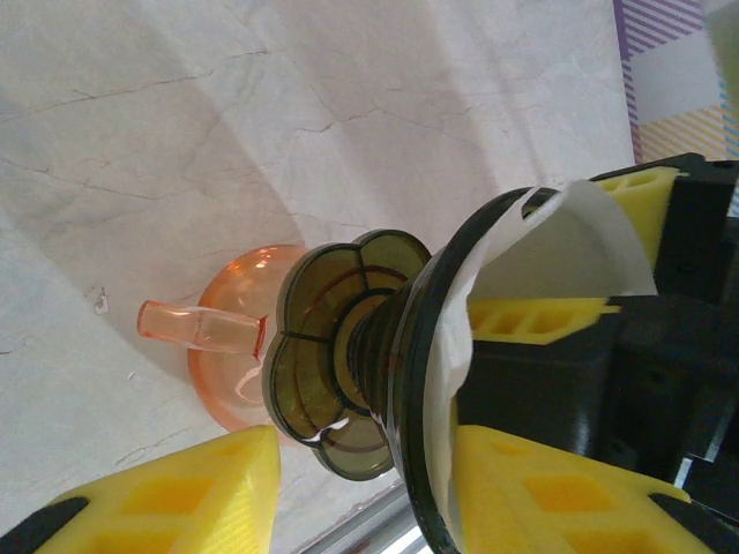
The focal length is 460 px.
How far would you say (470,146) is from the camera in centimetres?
35.9

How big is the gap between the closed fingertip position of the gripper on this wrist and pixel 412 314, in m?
0.03

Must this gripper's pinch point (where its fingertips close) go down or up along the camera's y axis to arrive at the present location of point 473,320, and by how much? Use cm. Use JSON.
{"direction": "up", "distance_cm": 2.4}

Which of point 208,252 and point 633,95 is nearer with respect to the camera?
point 208,252

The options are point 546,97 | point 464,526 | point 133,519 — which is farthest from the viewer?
point 546,97

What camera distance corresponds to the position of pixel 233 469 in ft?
0.23

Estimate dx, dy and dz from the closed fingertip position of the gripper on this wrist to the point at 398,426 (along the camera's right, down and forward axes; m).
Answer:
(0.007, -0.004, 0.003)

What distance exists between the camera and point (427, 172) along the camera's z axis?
0.33 metres

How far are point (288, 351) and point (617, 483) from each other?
108 mm

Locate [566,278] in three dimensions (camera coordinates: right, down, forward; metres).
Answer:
(0.059, 0.000, 0.131)

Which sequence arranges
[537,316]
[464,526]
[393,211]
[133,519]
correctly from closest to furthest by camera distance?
[133,519], [464,526], [537,316], [393,211]

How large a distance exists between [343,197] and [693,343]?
22.1 cm

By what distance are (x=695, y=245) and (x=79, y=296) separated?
241 mm

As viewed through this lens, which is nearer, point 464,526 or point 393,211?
point 464,526

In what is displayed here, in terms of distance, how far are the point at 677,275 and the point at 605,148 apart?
0.41 meters

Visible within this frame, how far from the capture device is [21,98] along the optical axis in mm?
185

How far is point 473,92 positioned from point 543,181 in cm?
11.5

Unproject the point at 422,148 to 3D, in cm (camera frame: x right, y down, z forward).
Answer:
(4.3, -9.4, 32.6)

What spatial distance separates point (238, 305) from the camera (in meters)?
0.23

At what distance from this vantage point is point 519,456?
0.07 metres

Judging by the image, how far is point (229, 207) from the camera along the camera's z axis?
23.8 cm

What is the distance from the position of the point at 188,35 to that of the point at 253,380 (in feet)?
0.58

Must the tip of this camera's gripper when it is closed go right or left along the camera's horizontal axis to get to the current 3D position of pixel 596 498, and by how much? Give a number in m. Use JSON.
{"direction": "right", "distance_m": 0.033}

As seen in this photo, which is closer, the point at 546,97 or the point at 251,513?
the point at 251,513

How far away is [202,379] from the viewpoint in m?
0.22

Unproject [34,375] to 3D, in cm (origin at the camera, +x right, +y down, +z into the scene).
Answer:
(-13.5, 4.0, 18.5)

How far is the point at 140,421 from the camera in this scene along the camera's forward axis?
20.8 centimetres
